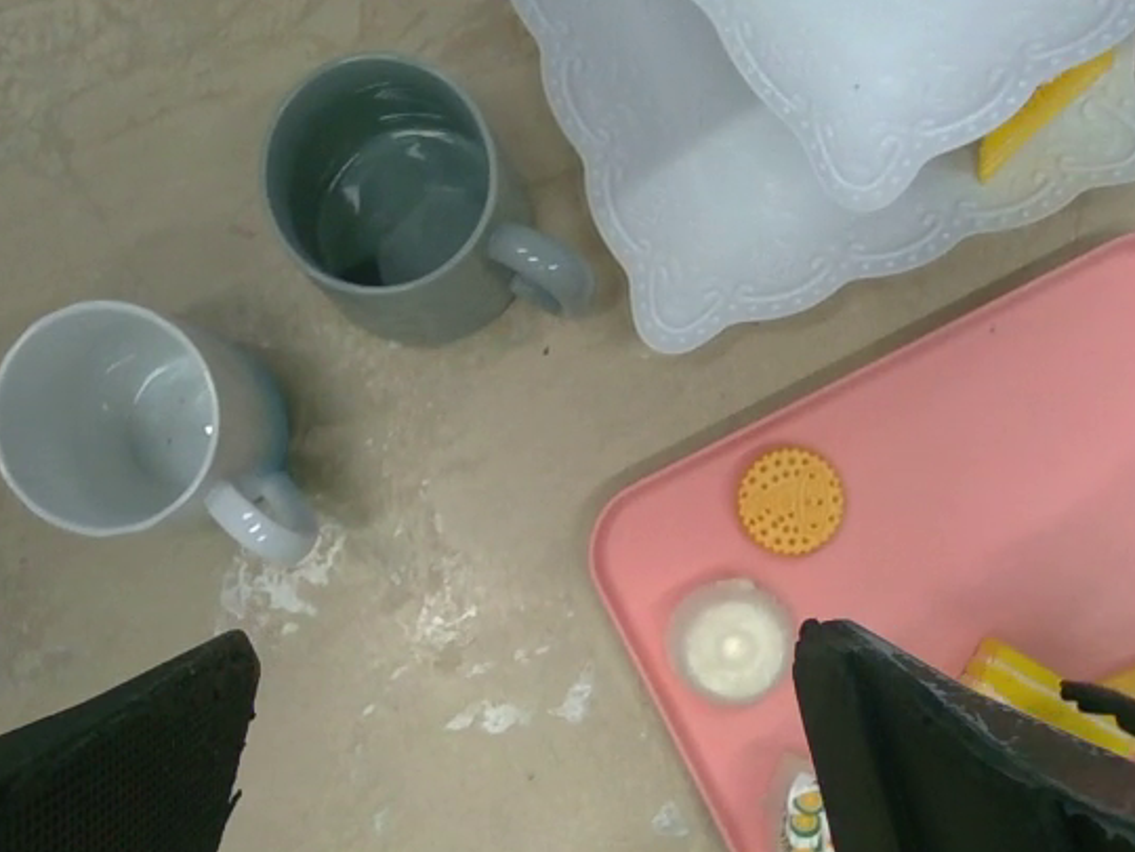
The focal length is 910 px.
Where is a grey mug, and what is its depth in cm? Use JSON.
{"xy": [398, 203], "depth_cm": 40.8}
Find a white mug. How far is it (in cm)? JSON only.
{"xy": [137, 423], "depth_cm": 41.1}
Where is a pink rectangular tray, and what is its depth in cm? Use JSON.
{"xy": [1066, 451], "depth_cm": 40.6}
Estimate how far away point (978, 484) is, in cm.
40.7
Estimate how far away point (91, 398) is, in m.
0.377
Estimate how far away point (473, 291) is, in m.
0.364
